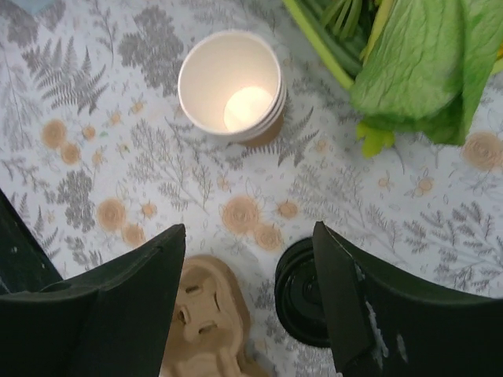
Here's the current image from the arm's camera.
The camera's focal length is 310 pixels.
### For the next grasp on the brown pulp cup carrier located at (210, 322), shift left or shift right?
Left.

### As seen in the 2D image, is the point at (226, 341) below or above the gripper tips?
Below.

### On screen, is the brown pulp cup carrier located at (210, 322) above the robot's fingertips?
No.

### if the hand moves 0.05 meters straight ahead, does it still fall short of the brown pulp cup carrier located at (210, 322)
No.

